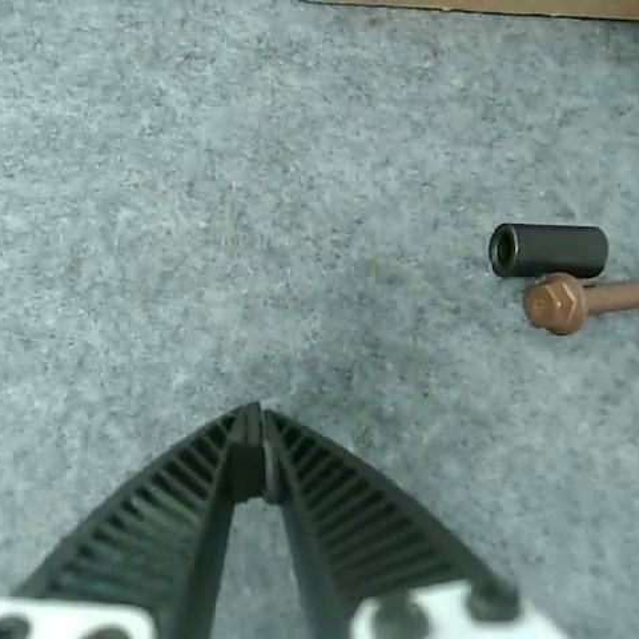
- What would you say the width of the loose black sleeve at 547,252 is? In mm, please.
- 16 millimeters
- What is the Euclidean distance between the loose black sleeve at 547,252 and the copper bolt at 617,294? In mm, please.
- 28 millimeters
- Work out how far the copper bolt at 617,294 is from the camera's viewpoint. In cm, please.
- 19.9 centimeters
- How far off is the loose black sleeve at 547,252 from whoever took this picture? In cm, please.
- 19.6 centimeters
